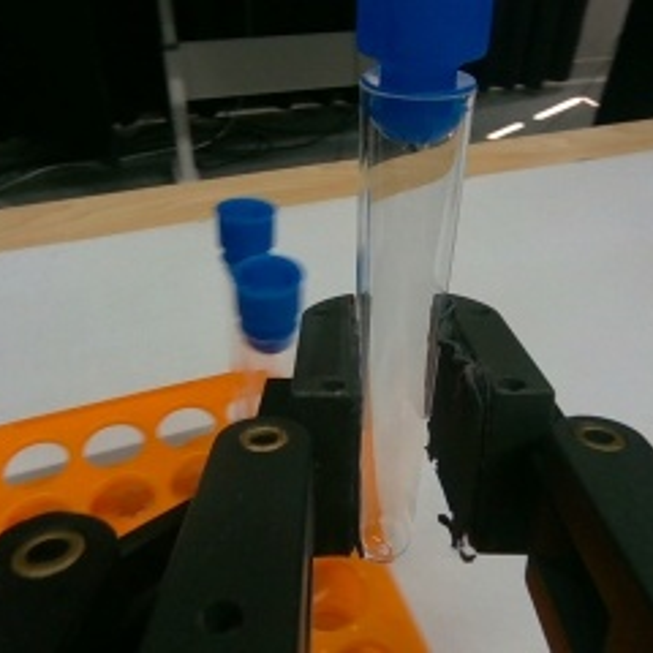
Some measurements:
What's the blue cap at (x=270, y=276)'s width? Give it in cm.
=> 1.3
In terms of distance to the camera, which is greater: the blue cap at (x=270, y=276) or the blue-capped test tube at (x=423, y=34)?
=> blue cap
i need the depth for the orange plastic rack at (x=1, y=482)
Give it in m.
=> 0.170
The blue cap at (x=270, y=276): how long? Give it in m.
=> 0.023
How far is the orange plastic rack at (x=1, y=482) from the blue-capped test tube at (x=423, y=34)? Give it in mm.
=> 170
